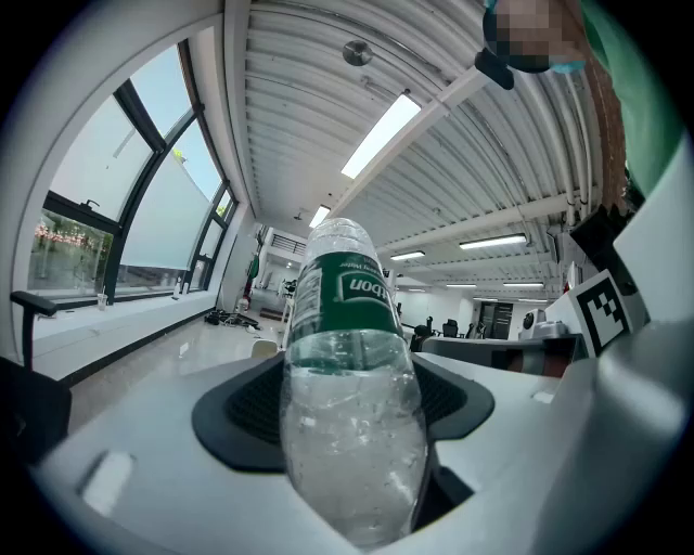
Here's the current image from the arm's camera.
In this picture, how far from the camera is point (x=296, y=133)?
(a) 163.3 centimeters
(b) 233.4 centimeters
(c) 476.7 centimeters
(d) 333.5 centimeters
(a) 163.3 centimeters
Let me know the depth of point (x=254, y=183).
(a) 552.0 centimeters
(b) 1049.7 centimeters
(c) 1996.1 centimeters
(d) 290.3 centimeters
(d) 290.3 centimeters
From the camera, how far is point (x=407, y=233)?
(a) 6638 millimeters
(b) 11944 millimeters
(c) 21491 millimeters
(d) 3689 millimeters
(d) 3689 millimeters
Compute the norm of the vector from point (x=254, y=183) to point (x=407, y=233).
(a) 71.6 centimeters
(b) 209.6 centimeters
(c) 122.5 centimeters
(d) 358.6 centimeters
(d) 358.6 centimeters
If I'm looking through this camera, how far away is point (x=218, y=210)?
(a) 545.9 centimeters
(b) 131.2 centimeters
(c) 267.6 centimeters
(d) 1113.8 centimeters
(c) 267.6 centimeters
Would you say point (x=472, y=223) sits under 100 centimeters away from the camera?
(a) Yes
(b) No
(b) No
